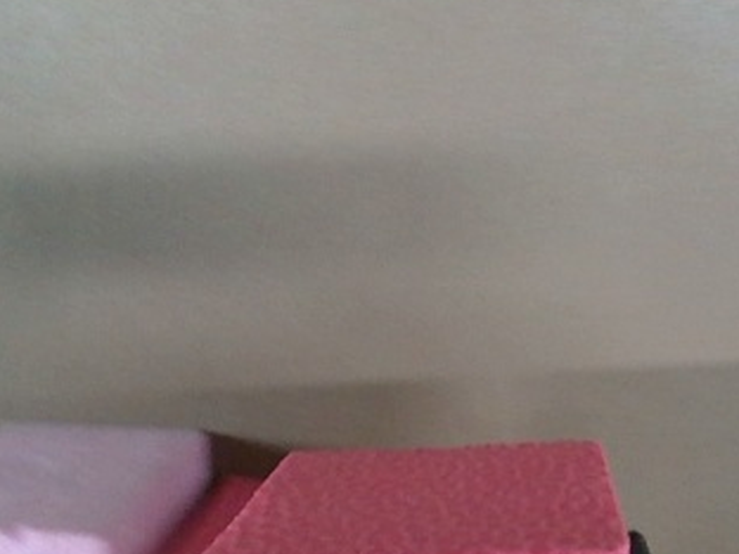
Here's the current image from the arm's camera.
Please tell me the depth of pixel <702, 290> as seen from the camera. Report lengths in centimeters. 23.7cm
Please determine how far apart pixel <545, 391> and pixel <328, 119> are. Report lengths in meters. 0.095m
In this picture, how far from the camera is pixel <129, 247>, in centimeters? 26.2cm
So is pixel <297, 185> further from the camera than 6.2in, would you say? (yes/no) yes
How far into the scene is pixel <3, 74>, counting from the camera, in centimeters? 25.8cm
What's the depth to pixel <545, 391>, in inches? 9.9in
